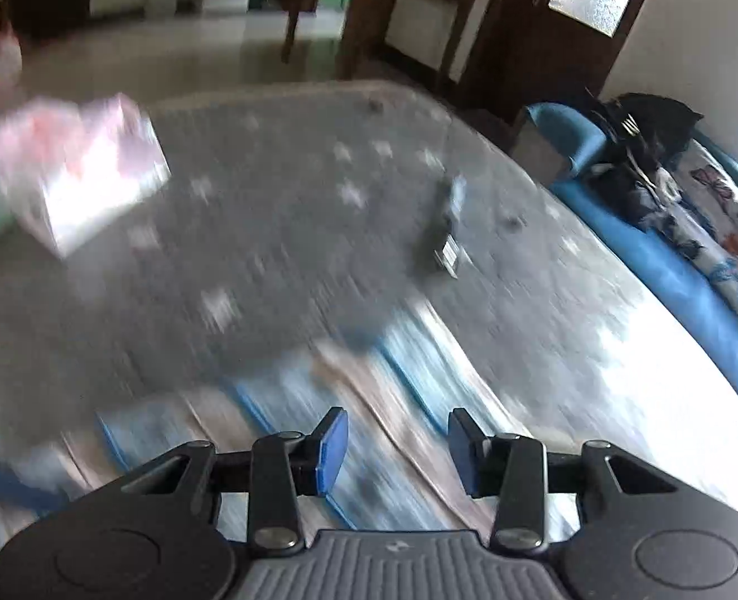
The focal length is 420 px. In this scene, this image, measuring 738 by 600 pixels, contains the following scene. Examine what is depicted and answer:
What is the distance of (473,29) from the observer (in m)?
2.091

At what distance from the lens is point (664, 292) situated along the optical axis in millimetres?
969

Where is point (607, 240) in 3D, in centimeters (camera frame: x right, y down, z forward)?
(69.1, -18.0, 105.8)

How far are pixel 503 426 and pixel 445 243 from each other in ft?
0.451

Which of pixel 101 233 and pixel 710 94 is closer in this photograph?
pixel 101 233

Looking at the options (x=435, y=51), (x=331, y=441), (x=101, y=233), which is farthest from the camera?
(x=435, y=51)

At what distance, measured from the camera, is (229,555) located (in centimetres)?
5.1

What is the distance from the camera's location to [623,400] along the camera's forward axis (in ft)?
0.810

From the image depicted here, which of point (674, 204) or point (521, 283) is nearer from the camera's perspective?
point (521, 283)

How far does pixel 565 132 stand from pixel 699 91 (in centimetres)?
90.8

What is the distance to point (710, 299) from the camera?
1002 mm

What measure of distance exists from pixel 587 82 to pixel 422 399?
225.1cm

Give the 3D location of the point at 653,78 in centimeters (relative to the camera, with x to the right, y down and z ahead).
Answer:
(126.1, -103.0, 134.8)

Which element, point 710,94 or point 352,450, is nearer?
point 352,450

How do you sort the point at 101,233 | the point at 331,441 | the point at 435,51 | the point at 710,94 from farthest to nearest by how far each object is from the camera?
the point at 435,51, the point at 710,94, the point at 101,233, the point at 331,441

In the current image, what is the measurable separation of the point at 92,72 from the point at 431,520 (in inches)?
123.92

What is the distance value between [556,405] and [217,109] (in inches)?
16.75

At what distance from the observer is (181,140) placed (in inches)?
13.49

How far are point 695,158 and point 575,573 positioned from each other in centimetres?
179.7

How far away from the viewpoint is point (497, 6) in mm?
1922

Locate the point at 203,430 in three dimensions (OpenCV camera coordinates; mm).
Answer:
(-81, 62, 183)

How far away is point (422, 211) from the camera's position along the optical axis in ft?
1.099

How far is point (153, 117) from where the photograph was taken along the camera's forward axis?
368 mm
